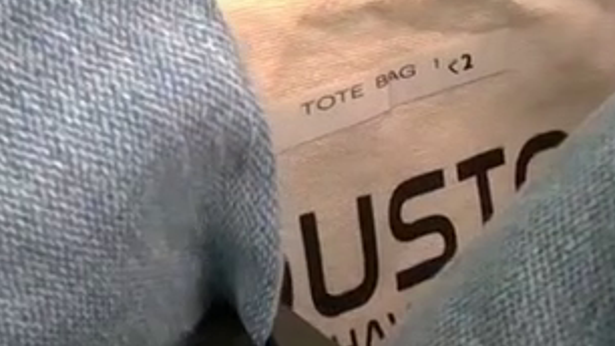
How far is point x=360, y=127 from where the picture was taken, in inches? 7.0
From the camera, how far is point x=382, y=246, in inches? 7.1
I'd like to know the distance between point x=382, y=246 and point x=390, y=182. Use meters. 0.017
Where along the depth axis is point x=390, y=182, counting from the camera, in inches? 7.2
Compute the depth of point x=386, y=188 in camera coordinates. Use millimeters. 181
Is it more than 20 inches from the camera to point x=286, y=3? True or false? False
